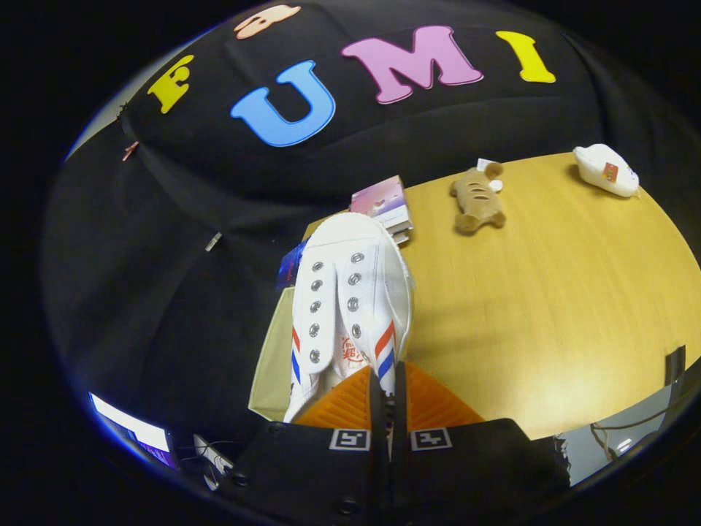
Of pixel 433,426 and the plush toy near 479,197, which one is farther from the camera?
the plush toy near 479,197
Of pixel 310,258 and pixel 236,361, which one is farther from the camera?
pixel 236,361
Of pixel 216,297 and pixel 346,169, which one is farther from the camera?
pixel 216,297
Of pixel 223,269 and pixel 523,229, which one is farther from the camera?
pixel 223,269
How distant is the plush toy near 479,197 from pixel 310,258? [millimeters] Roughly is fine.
461 millimeters
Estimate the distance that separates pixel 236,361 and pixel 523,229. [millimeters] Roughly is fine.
1124 millimeters
